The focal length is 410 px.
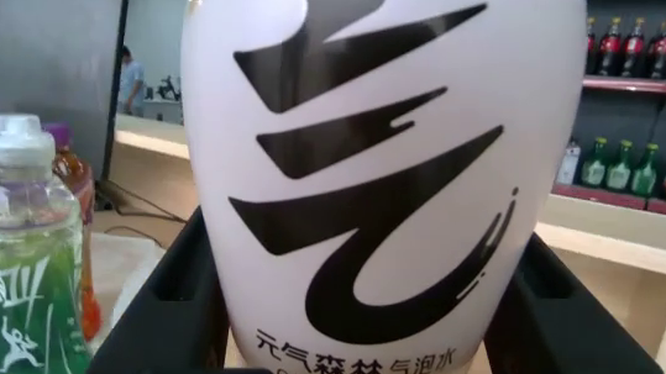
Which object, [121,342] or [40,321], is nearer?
[121,342]

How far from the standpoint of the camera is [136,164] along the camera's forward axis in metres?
0.711

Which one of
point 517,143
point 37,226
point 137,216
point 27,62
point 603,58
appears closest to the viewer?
point 517,143

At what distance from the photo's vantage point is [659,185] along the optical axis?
147.4cm

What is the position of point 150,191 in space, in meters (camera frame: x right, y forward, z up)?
(-0.322, 0.708, -0.010)

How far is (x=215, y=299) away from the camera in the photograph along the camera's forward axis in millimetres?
83

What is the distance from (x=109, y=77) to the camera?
1.888ft

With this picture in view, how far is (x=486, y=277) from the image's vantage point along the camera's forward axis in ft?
0.234

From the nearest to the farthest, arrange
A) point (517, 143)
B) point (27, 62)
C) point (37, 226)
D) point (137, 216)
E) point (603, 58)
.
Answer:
point (517, 143)
point (37, 226)
point (27, 62)
point (137, 216)
point (603, 58)

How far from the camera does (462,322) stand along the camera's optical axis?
0.247 ft

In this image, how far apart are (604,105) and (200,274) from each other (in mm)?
1940

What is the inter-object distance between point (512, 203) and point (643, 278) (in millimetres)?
403

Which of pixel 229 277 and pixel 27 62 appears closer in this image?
pixel 229 277

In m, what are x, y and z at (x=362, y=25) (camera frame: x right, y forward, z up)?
(0.004, 0.051, 0.020)

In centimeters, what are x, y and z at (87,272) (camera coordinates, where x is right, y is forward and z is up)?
(-22.6, 36.5, -7.9)

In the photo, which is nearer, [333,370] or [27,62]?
[333,370]

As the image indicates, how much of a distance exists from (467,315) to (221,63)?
0.060 m

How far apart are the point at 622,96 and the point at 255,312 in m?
1.953

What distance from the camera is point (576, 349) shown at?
0.070m

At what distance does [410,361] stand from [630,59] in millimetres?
1979

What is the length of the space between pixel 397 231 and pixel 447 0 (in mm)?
32

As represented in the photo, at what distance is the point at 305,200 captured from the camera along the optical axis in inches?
2.38

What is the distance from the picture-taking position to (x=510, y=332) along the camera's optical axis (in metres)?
0.084
